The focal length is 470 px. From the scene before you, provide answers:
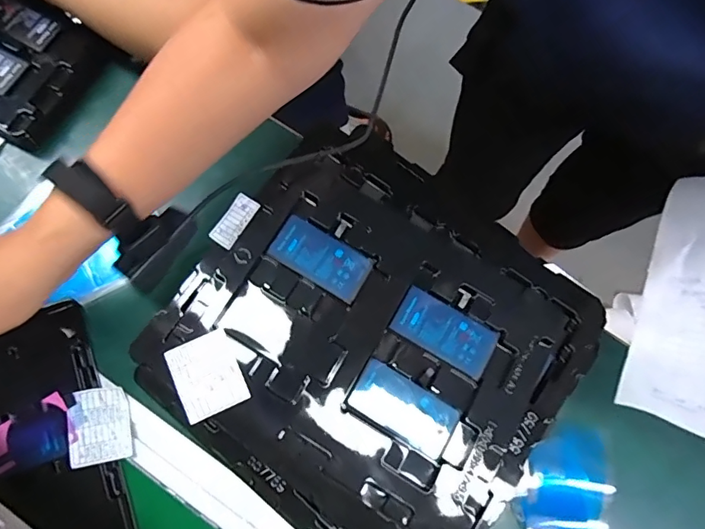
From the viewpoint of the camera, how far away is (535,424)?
404mm

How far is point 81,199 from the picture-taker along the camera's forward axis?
0.30m

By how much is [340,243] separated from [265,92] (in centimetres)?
14.2

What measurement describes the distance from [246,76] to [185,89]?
4.4cm

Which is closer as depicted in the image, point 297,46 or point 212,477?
point 297,46

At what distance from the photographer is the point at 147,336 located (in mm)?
382

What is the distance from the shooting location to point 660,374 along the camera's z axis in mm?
370

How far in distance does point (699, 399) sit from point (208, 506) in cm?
38.3

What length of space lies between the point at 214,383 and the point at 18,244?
17.1 cm

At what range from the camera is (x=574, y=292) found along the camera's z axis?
1.438ft

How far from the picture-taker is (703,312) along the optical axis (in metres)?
0.39

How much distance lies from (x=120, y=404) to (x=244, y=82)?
284 millimetres

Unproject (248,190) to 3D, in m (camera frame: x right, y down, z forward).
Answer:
(-0.097, -0.068, 0.431)

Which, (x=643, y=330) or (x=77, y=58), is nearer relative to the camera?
(x=643, y=330)

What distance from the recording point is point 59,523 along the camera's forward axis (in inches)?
15.04

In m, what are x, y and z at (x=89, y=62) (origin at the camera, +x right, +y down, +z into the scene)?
(-0.264, -0.202, 0.453)

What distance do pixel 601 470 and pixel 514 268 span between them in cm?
19.3

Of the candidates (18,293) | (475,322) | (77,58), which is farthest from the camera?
(77,58)

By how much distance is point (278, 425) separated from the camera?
0.37 meters

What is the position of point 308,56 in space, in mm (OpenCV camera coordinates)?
(-33, -147, 333)

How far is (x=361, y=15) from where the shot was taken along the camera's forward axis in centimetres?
31.8

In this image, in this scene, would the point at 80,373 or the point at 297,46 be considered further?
the point at 80,373

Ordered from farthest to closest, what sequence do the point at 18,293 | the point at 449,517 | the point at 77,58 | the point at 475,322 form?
the point at 77,58
the point at 475,322
the point at 449,517
the point at 18,293
